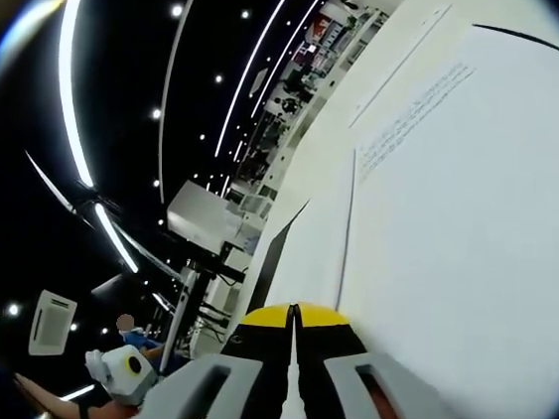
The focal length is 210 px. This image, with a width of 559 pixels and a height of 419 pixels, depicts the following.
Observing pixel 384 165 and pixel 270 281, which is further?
pixel 270 281

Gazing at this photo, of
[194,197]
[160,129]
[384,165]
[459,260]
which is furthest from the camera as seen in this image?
[194,197]

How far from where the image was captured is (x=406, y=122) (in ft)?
0.427

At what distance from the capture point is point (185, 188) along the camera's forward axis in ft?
15.503

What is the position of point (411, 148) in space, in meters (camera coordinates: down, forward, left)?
(-0.040, 0.113, -0.085)

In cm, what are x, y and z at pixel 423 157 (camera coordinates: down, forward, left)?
(-3.1, 9.8, -8.2)

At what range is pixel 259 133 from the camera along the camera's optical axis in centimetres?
522.4

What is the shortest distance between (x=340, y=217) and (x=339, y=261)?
4.6cm

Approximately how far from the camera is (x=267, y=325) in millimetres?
82

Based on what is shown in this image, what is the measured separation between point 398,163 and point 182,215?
15.429 ft

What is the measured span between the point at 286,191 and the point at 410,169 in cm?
50.7

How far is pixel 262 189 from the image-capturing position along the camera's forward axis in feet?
10.745

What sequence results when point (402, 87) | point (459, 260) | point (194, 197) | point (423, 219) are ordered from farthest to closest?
1. point (194, 197)
2. point (402, 87)
3. point (423, 219)
4. point (459, 260)

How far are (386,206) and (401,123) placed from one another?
0.255 feet

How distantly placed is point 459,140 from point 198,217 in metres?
4.644

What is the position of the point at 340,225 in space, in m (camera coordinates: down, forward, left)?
(0.013, 0.168, -0.050)

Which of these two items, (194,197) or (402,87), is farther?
(194,197)

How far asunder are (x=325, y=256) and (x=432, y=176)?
4.26 inches

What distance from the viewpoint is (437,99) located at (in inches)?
3.88

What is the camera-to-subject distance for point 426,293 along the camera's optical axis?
0.199ft

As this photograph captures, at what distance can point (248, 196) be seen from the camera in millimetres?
3291

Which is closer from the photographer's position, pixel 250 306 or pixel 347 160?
pixel 347 160

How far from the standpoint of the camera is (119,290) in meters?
1.227
